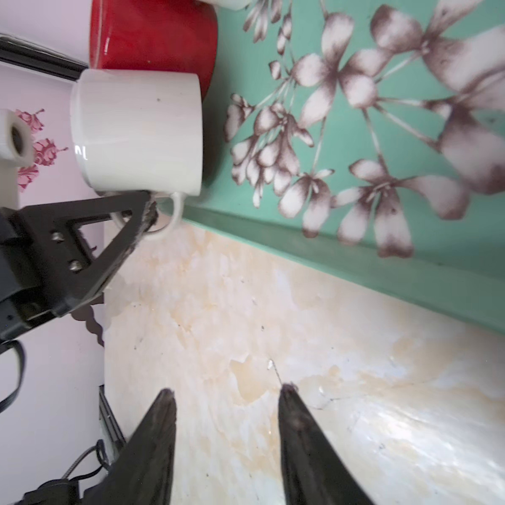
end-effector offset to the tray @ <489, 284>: Right by 8.3cm, up by 3.7cm and forward by 1.3cm.
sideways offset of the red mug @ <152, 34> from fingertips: Left by 5.5cm.
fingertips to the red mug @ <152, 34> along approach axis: 18.1cm.
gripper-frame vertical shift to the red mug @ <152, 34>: Up by 12.2cm.
